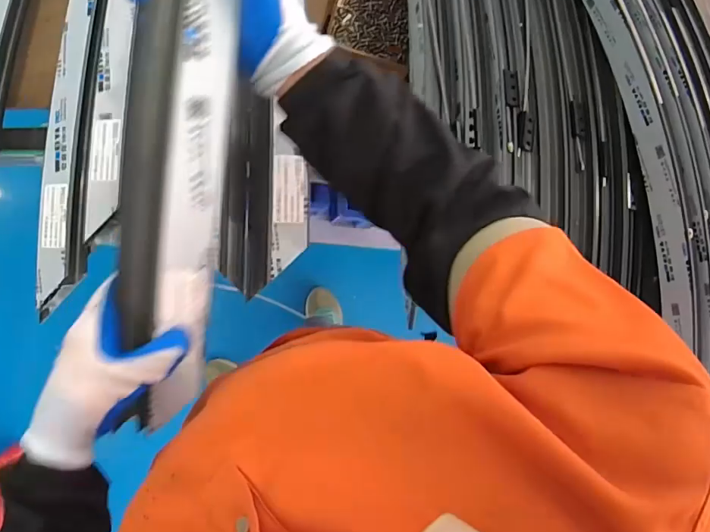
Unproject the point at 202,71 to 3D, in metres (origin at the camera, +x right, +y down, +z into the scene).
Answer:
(-0.098, -0.134, 0.285)

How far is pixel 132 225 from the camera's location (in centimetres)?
32.1

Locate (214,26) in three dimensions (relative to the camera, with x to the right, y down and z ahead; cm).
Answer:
(-8.9, -16.8, 28.2)

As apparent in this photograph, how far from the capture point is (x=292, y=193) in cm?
46.2

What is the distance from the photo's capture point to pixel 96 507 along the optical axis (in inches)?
10.19

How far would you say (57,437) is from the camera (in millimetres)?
257

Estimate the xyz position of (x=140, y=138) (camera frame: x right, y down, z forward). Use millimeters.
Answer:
(-160, -99, 317)

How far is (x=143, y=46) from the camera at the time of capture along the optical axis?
0.314 meters

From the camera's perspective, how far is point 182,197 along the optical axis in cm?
29.6

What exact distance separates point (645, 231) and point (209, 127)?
1.858 feet

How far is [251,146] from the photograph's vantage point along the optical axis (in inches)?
19.68

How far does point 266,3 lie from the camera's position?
0.284 m

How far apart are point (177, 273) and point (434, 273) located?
0.582 ft

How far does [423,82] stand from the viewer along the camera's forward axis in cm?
47.8
